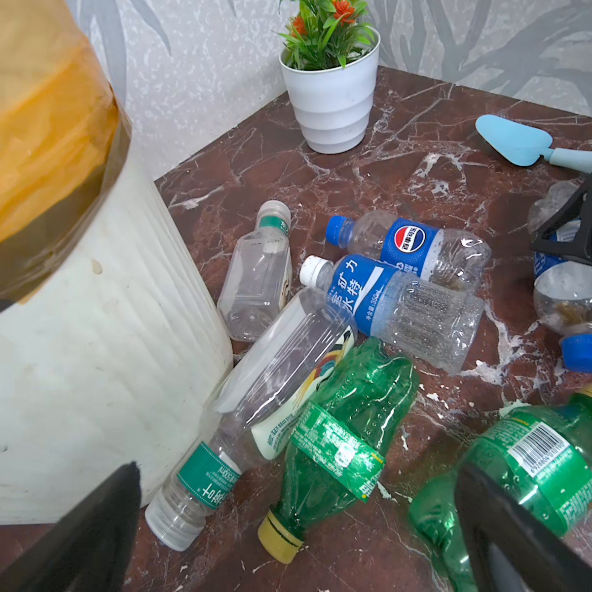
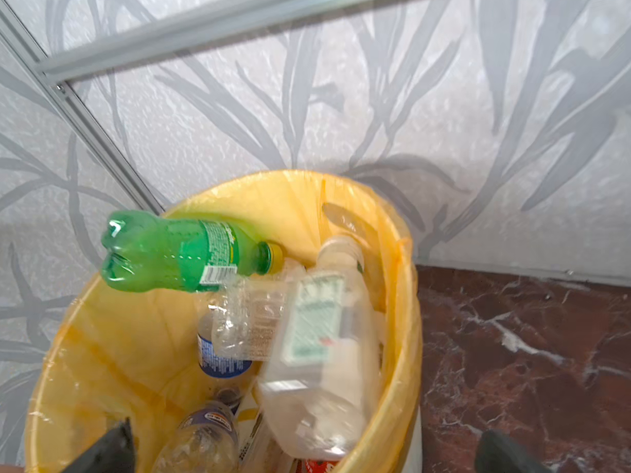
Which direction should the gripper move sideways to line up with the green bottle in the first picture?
right
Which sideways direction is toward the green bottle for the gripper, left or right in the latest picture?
left
